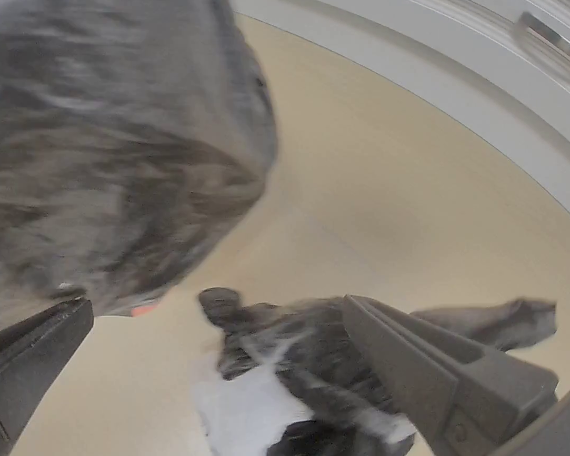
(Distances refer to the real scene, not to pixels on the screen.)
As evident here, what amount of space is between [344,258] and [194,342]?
15.1 cm

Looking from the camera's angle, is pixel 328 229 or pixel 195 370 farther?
pixel 328 229

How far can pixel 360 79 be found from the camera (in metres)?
0.370

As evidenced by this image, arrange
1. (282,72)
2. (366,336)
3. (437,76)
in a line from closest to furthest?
1. (366,336)
2. (437,76)
3. (282,72)

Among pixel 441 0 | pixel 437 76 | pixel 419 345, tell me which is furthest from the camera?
pixel 437 76

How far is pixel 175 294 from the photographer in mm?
233

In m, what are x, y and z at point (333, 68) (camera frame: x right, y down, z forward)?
(0.086, -0.236, 0.377)

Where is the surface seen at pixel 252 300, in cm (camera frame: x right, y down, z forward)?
(-2.6, 6.3, 24.1)

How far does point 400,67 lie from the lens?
0.341 metres

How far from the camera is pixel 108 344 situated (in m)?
0.205

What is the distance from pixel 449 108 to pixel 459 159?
0.077 meters

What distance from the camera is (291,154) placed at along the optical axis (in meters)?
0.305

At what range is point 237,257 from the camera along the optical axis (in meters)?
0.253

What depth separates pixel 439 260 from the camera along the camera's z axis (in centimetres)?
26.9

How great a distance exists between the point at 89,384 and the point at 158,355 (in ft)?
0.227

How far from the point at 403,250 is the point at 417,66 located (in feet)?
0.803

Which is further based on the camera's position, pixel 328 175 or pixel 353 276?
pixel 328 175

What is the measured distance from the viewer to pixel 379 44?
1.089 ft

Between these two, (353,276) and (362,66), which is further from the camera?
(362,66)

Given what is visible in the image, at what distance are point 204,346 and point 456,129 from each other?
1.301 feet

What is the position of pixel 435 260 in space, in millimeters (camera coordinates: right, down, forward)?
(148, 36, 269)

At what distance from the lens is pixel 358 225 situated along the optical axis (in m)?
0.277

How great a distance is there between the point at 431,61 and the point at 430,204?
0.602 ft
